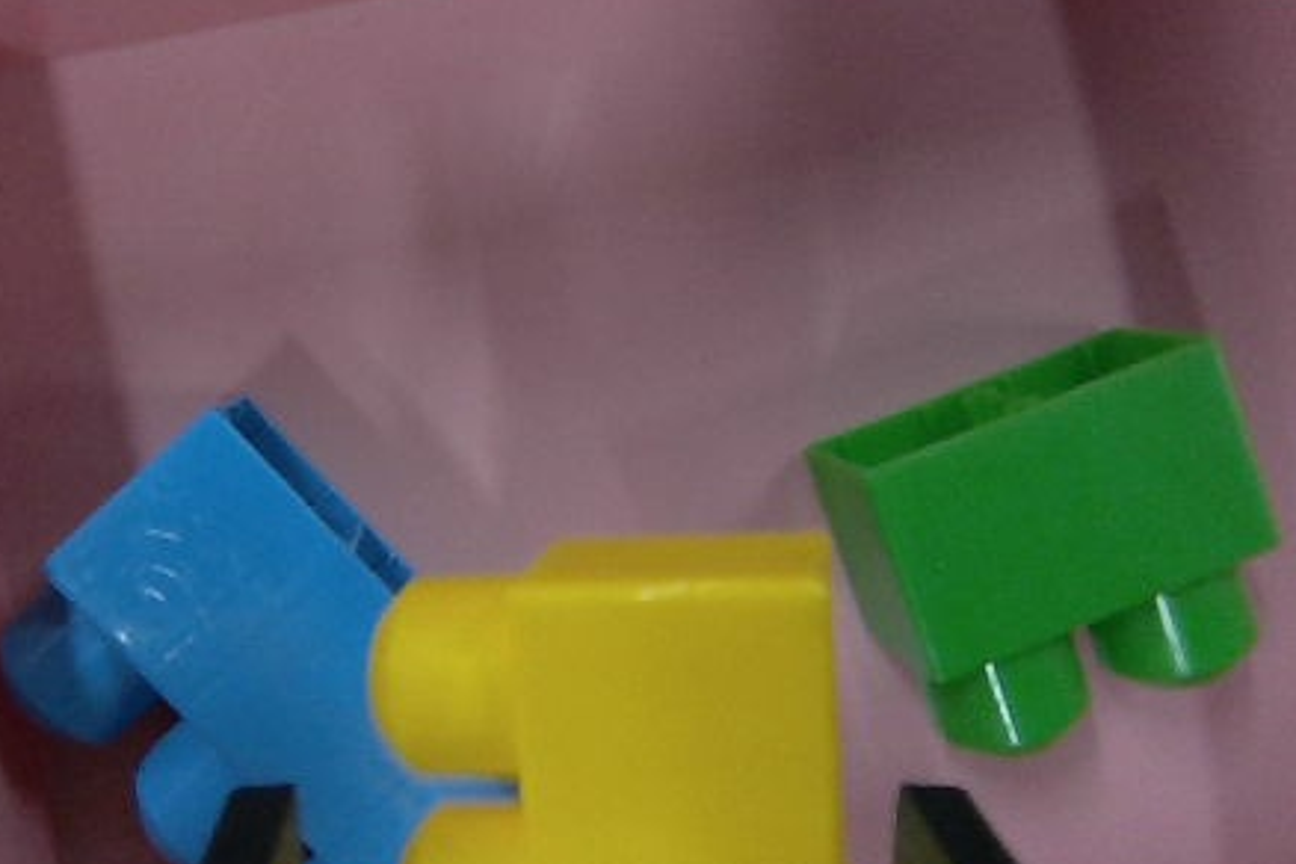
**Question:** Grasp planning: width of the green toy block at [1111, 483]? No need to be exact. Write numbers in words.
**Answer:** seven centimetres

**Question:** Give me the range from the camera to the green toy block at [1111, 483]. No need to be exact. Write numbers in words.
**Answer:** twenty-two centimetres

